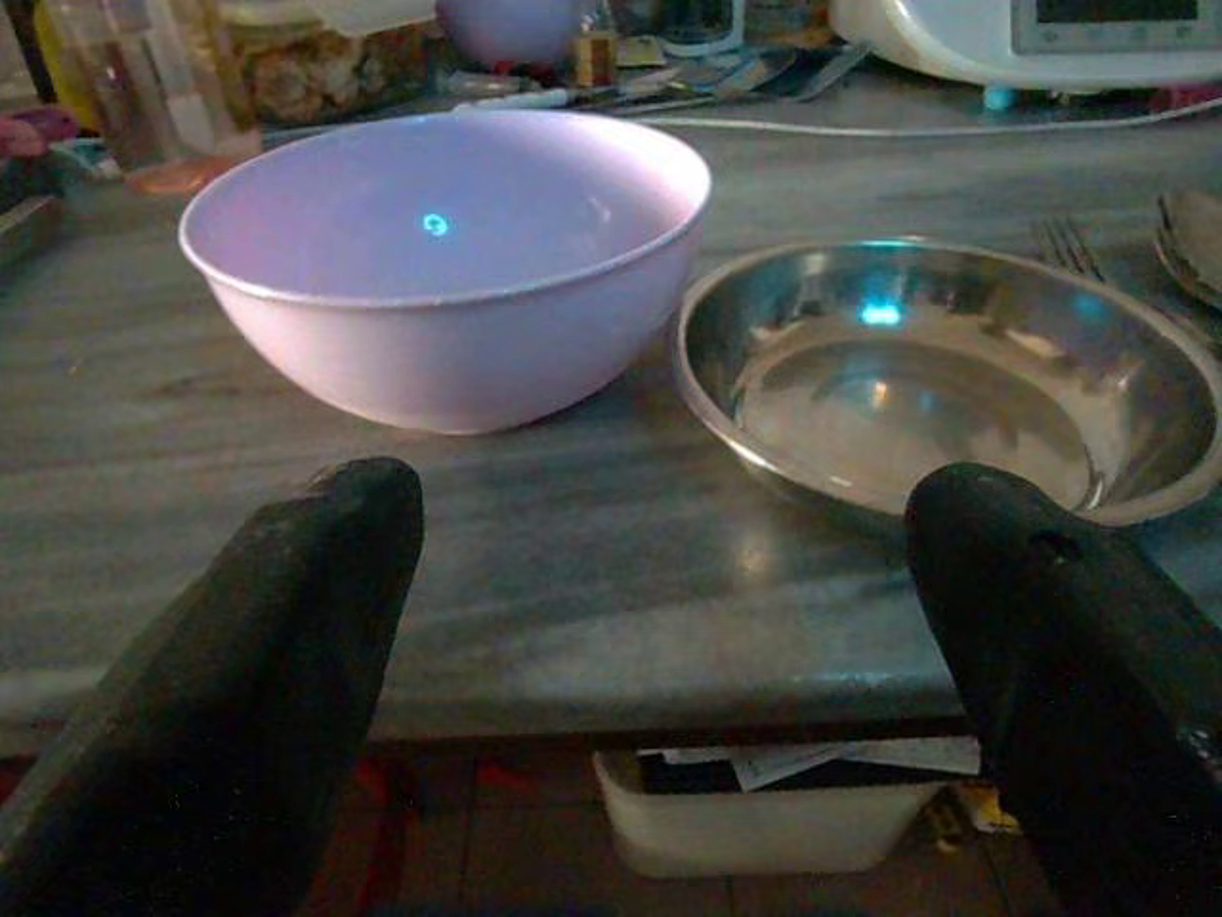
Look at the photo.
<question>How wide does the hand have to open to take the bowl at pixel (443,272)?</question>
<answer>My estimate is 12.0 centimeters.</answer>
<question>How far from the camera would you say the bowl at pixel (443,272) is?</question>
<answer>The camera is 27.3 centimeters from the bowl at pixel (443,272).</answer>
